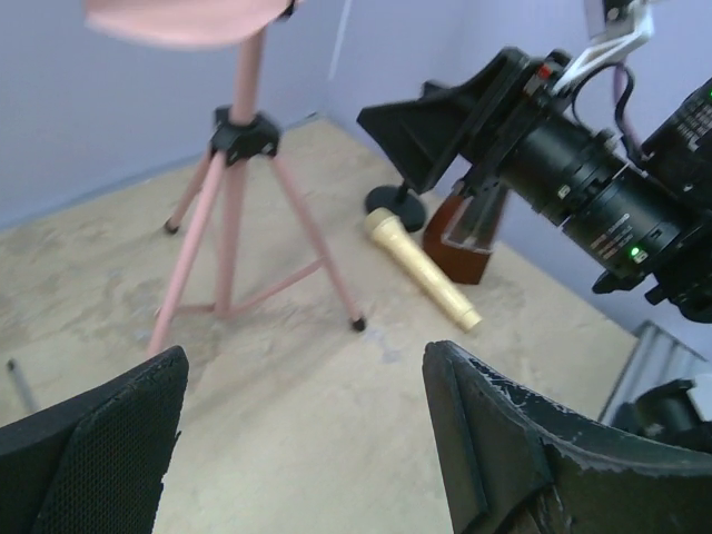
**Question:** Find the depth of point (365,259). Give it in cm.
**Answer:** Approximately 73.4 cm

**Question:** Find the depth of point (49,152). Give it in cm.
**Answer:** Approximately 61.6 cm

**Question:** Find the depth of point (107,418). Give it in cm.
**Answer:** Approximately 9.0 cm

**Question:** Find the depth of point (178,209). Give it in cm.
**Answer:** Approximately 65.3 cm

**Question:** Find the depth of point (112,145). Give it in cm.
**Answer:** Approximately 68.3 cm

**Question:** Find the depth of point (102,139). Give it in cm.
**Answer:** Approximately 66.8 cm

